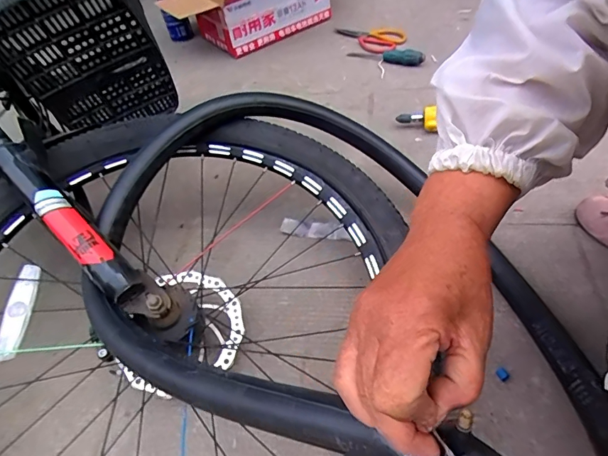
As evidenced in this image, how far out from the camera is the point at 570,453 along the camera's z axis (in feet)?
1.383

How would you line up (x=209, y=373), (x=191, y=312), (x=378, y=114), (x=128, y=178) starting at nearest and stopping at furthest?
(x=209, y=373)
(x=191, y=312)
(x=128, y=178)
(x=378, y=114)

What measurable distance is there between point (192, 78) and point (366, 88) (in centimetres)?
41.1

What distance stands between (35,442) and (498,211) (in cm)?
56.0

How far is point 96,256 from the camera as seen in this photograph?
456mm

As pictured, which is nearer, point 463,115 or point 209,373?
point 463,115

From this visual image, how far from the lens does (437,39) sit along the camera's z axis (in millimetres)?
997

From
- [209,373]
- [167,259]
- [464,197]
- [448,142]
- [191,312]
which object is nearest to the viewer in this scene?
[464,197]

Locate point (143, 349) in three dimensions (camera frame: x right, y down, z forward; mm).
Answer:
(-146, 112, 402)

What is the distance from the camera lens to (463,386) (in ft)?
0.742

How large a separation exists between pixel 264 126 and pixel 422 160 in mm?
309

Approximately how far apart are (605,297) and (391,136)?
1.444 ft

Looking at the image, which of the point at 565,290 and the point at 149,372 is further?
the point at 565,290

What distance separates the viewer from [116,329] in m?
0.425

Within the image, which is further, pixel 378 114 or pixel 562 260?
pixel 378 114

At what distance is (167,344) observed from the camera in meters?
0.467

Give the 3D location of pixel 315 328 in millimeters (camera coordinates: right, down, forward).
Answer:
(16, 131, 561)

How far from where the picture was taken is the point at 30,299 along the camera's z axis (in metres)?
0.515

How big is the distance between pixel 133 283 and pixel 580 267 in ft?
1.820

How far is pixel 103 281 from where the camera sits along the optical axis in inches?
17.62

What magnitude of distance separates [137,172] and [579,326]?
0.572m

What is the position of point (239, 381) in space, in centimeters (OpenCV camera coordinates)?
(-5.0, 11.8, 33.4)

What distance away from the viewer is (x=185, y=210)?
2.431ft
